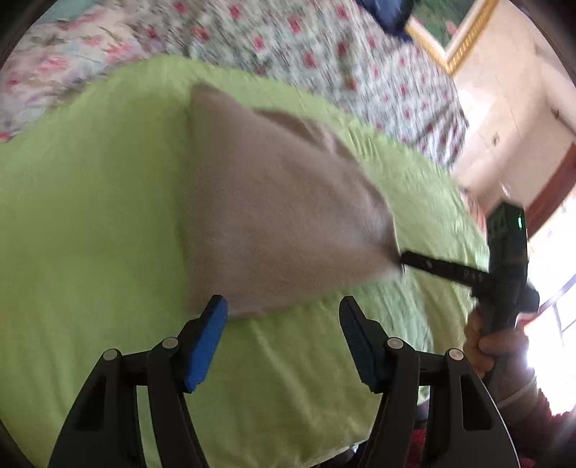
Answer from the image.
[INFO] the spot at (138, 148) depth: 21 centimetres.
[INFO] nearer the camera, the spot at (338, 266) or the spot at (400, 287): The spot at (338, 266).
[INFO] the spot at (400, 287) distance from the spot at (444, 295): 12 centimetres.
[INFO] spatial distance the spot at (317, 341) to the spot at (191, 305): 11 centimetres.
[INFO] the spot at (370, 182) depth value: 27 centimetres.
